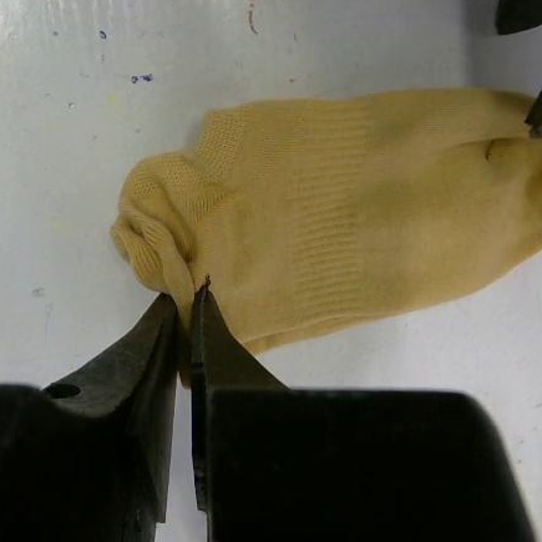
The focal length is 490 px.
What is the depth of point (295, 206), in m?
0.150
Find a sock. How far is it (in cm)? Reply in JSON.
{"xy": [328, 217], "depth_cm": 15.3}
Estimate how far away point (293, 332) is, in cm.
16.5
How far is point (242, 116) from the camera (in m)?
0.142
